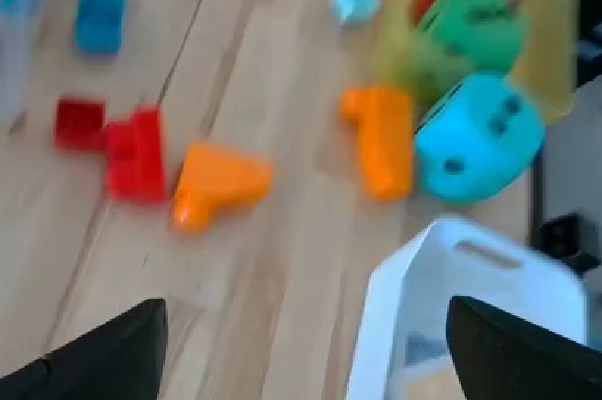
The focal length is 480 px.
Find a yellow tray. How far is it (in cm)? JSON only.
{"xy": [543, 72], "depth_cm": 46.9}
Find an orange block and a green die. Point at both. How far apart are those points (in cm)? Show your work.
Orange block: at (376, 108), depth ≈ 40.2 cm
Green die: at (471, 22), depth ≈ 40.2 cm
Offset in the image plane ≈ 11.0 cm
Depth offset = 40.2 − 40.2 = 0.0 cm
Total distance = √(offset in the image plane² + depth offset²) = √(11.0² + 0.0²) = 11.0 cm
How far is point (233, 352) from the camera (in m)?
0.33
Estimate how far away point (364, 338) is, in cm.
34.9
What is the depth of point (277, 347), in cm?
33.9
